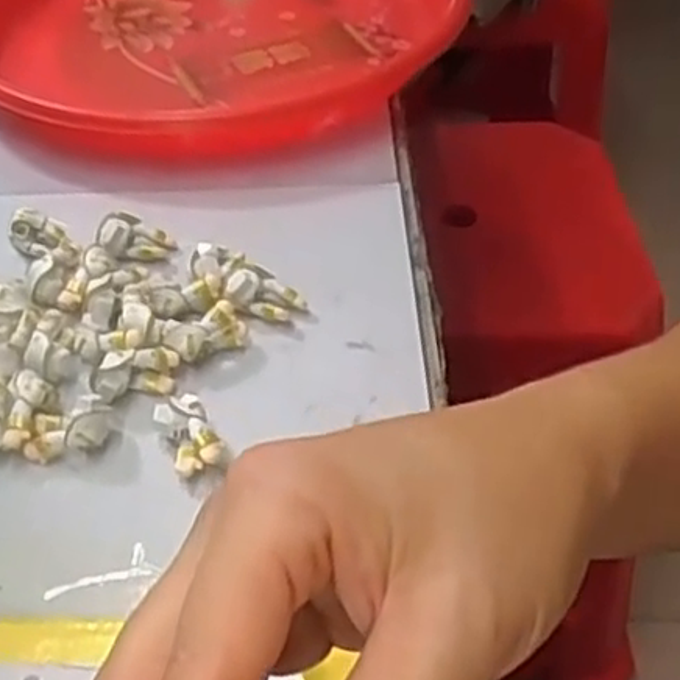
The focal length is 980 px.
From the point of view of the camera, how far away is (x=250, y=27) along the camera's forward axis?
0.580 metres

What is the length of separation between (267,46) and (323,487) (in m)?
0.435

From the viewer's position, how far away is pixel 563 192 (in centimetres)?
87.9

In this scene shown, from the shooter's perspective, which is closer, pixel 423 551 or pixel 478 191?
pixel 423 551

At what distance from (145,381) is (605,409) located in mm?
192

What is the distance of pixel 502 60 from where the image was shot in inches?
53.72

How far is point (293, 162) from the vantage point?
48.9cm

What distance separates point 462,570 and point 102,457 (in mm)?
203

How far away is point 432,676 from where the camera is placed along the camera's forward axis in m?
0.173

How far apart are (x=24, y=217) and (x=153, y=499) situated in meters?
0.159

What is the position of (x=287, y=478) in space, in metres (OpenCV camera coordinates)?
(-0.010, 0.025, 0.180)

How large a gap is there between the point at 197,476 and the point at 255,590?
17.3 centimetres

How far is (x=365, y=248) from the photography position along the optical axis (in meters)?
0.439

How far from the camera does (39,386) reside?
35.1cm

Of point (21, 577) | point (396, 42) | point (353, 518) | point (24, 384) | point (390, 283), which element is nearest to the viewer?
point (353, 518)

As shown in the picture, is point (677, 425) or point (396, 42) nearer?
point (677, 425)

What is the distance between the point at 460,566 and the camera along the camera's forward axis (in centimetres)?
17.9

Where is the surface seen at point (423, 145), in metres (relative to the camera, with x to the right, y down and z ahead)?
(0.075, -0.176, 0.883)

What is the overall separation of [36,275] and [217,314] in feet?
0.267

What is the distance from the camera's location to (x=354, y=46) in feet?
1.823

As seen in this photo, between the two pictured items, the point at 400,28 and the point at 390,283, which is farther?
the point at 400,28

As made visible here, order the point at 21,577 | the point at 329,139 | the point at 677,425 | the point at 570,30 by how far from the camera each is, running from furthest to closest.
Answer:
the point at 570,30 → the point at 329,139 → the point at 21,577 → the point at 677,425

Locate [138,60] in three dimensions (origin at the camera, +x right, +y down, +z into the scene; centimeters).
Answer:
(-11.7, -16.2, 55.4)
